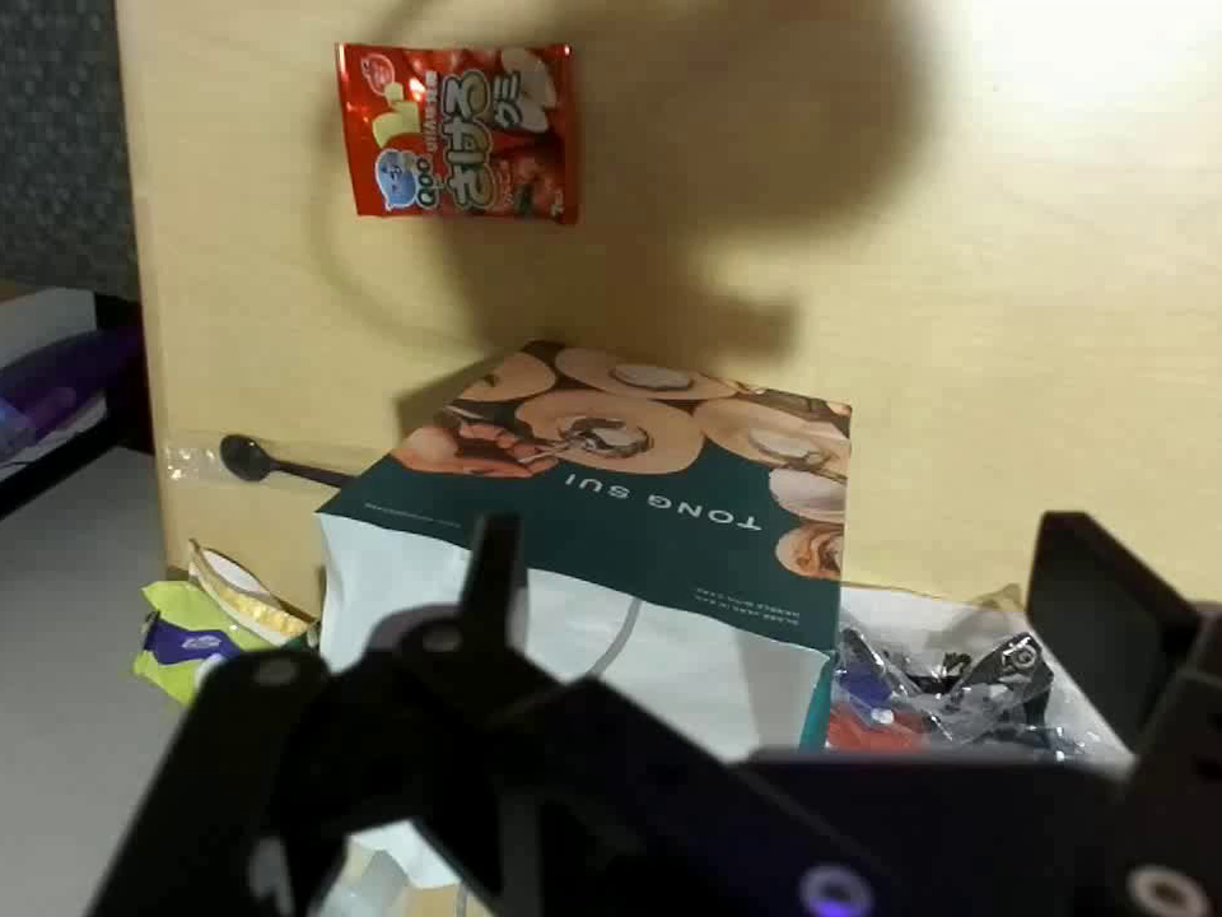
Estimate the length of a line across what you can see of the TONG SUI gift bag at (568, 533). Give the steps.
Real size: about 21.1 cm
Opposite edges: (349, 484), (838, 593)
Apparent size = sqrt((838 - 349)^2 + (593 - 484)^2) = 501 px
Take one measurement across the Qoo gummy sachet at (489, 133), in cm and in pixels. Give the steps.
Real size: about 14.7 cm
Opposite edges: (342, 133), (575, 134)
Apparent size = sqrt((575 - 342)^2 + (134 - 133)^2) = 233 px
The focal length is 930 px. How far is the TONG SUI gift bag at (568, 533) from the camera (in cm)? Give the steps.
Distance = focal length * real size / apparent size = 930 * 21.1 / 501 = 39.2 cm
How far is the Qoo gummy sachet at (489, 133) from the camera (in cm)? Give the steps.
Distance = focal length * real size / apparent size = 930 * 14.7 / 233 = 58.7 cm
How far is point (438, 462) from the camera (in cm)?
43.3
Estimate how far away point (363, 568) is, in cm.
38.5
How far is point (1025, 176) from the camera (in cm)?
50.3
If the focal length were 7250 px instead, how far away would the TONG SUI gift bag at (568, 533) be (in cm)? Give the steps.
Distance = focal length * real size / apparent size = 7250 * 21.1 / 501 = 305.3 cm
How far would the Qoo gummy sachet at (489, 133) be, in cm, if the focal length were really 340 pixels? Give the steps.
Distance = focal length * real size / apparent size = 340 * 14.7 / 233 = 21.5 cm
